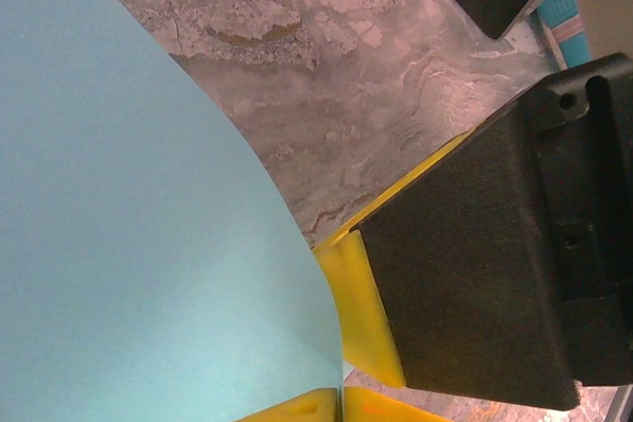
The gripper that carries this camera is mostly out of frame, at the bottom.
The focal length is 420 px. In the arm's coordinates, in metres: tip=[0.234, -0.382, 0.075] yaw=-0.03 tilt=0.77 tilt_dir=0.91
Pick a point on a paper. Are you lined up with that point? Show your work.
Paper: pixel (160, 305)
Going straight down, the gripper lands at: (256, 379)
Offset right in the image ≈ -0.032 m
Offset up in the image ≈ 0.025 m
Image right, in the arm's axes = (cos(yaw), sin(yaw)) = (cos(-0.03), sin(-0.03)) = (1.000, -0.030)
Image up, in the arm's axes = (-sin(yaw), cos(yaw)) = (0.030, 1.000)
Move = offset right * image right + offset up * image up = -0.032 * (1.000, -0.030) + 0.025 * (0.030, 1.000) = (-0.031, 0.026) m
New position = tip + move = (0.234, -0.382) + (-0.031, 0.026) = (0.203, -0.356) m
Length of the move = sqrt((-0.031)^2 + 0.026^2) = 0.040 m
Lined up (within 0.02 m)? 0.040 >= 0.02, so no
